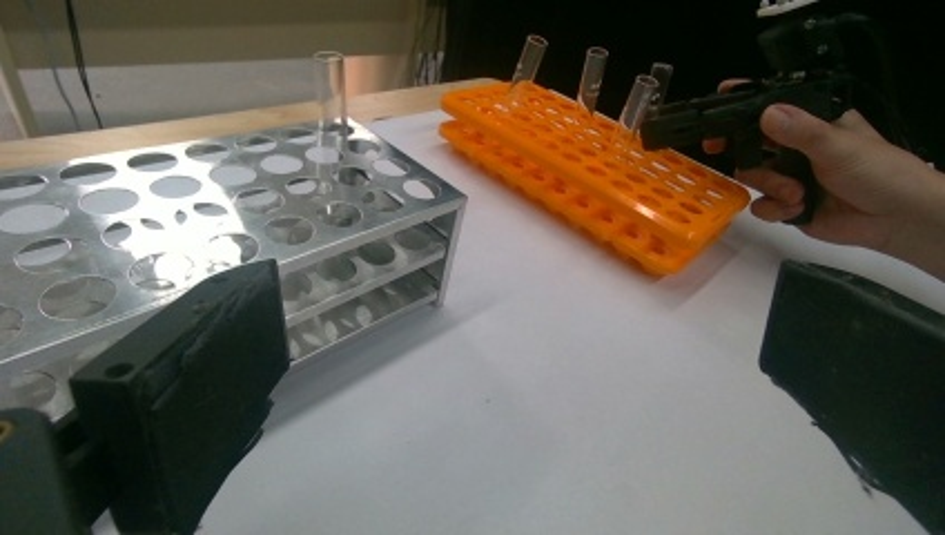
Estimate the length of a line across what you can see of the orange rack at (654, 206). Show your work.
Physical size ≈ 24.0 cm
Edge pixels: (441, 100), (714, 237)
Size in pixels = √((714 - 441)² + (237 - 100)²) = 305 px
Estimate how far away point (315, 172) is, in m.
0.23
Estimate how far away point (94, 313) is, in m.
0.14
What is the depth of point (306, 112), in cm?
49.1
